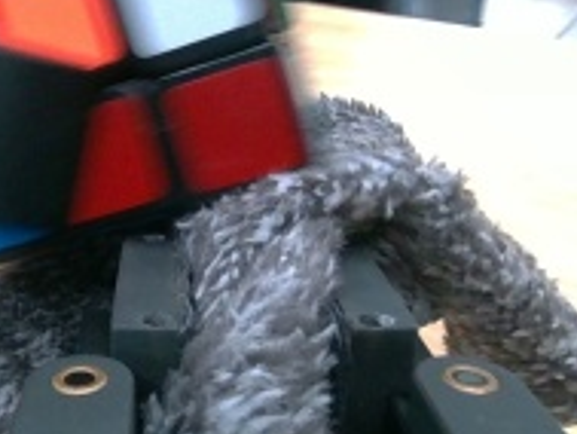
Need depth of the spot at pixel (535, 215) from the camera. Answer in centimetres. About 33.3 centimetres.
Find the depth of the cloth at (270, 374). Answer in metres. About 0.073 metres.
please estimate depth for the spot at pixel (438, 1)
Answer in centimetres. About 192.6 centimetres.
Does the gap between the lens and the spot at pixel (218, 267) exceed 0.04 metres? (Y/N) Y.
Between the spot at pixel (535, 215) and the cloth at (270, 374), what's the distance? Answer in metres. About 0.285 metres.
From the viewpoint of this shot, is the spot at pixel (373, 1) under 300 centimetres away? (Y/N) Y.
